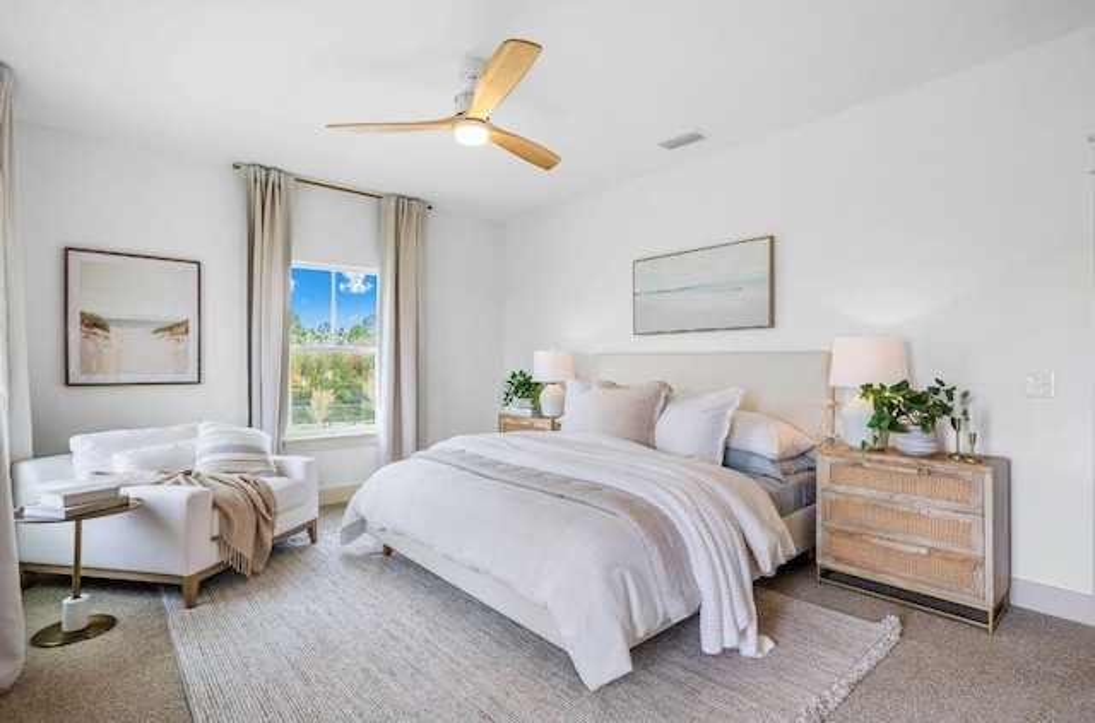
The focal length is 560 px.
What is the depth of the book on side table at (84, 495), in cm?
239.1
